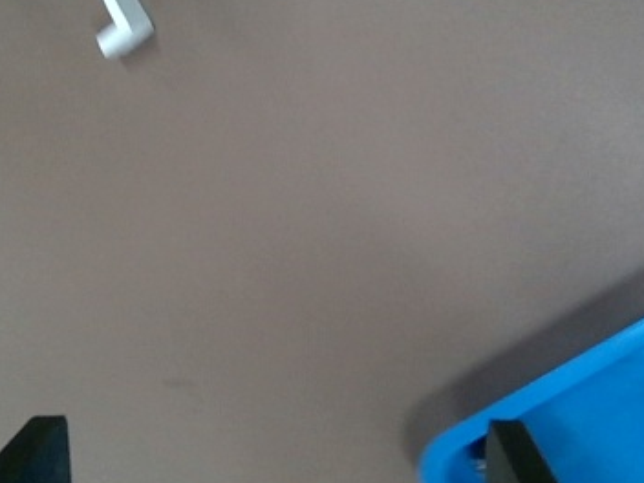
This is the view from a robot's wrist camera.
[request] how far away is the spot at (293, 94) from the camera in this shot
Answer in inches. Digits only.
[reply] 16.1
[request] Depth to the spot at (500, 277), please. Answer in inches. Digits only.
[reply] 16.9
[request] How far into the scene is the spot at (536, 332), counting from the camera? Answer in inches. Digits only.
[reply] 17.3
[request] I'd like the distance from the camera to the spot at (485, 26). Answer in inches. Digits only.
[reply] 15.1
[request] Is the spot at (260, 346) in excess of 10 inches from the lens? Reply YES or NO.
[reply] YES
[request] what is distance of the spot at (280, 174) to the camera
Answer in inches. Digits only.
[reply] 16.8
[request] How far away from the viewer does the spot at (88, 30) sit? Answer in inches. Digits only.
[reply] 16.2
